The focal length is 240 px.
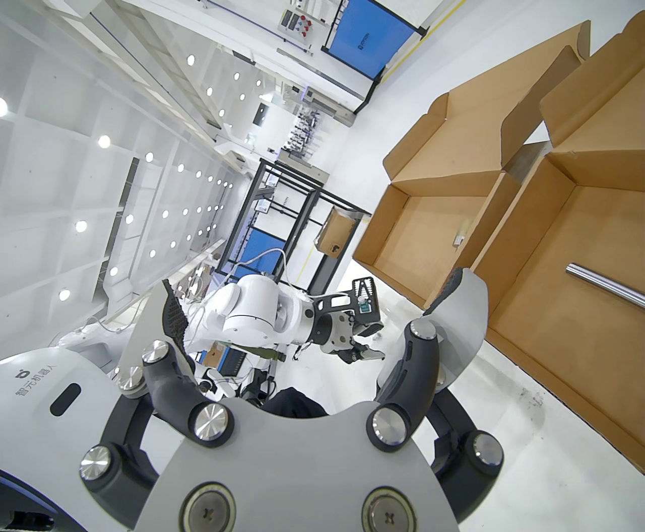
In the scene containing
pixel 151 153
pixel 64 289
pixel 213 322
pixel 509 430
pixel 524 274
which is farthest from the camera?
pixel 151 153

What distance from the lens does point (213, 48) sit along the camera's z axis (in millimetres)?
4175

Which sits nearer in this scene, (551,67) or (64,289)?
(551,67)

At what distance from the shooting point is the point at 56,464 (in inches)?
12.04

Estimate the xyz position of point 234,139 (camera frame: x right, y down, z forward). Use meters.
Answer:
(-1.699, -2.681, 5.493)

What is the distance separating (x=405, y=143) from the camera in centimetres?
57.3

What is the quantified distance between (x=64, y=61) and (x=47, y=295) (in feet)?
10.066

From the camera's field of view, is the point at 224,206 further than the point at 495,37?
Yes

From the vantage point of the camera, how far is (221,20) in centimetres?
313.0

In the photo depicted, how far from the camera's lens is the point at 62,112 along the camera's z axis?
8.870ft

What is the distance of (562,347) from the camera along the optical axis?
22.0 centimetres

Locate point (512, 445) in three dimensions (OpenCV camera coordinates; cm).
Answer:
(21.7, 19.8, 22.7)

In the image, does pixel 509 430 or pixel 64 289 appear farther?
pixel 64 289

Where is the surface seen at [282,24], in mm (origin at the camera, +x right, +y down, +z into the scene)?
(-344, -3300, 3267)

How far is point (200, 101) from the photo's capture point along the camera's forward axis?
4607 millimetres

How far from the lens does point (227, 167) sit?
5.976 m

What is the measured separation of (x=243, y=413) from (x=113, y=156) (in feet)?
16.017

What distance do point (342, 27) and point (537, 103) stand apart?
403.8cm

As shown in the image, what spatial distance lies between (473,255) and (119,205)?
5.138m

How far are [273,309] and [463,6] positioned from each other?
10.600ft

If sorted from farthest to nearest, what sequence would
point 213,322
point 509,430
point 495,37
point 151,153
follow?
point 151,153
point 495,37
point 213,322
point 509,430

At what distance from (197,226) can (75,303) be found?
280.5 centimetres

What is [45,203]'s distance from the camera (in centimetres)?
290.1
